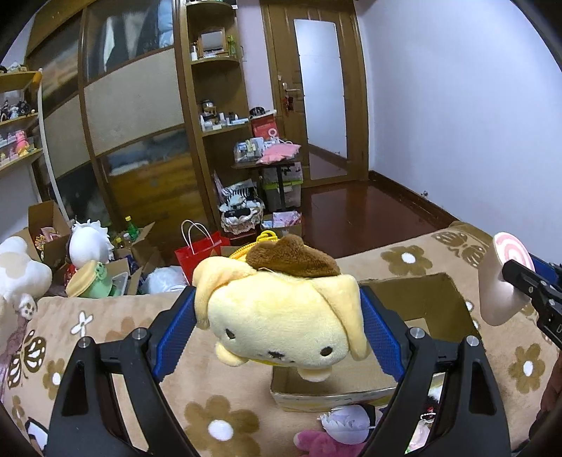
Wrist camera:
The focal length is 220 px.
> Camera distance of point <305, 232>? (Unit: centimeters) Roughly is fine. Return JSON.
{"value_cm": 143}
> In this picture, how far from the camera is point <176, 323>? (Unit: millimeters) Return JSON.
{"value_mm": 75}
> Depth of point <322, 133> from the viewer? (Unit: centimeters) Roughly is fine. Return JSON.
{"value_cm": 184}
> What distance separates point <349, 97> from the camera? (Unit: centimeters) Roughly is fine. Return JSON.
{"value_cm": 166}
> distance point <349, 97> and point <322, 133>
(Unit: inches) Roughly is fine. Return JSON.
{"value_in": 18}
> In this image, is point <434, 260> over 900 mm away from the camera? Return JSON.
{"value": false}
